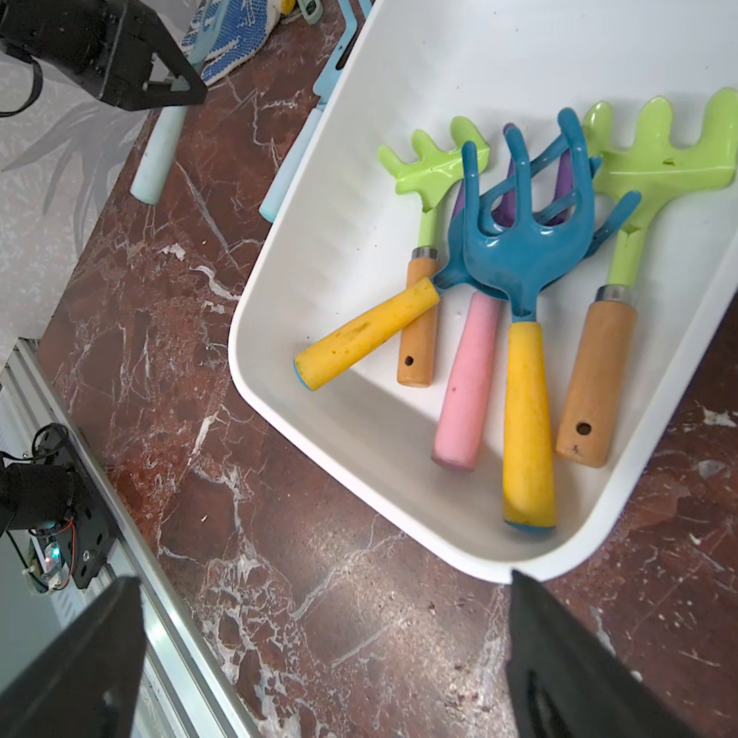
(1) From the camera's view, which side of the pink handle @ (458, 437), left or right, is nearer to the gripper?
Solution: left
(2) If I'm looking into the lens and want the yellow handle @ (332, 355) moved next to the wooden handle @ (589, 418), do I move it to my right or left?
Solution: left
(3) A mislabeled point sits on the pink handle @ (458, 437) although it was supposed to mark the wooden handle @ (589, 418). Is the mistake an offset to the right or left?
Solution: left
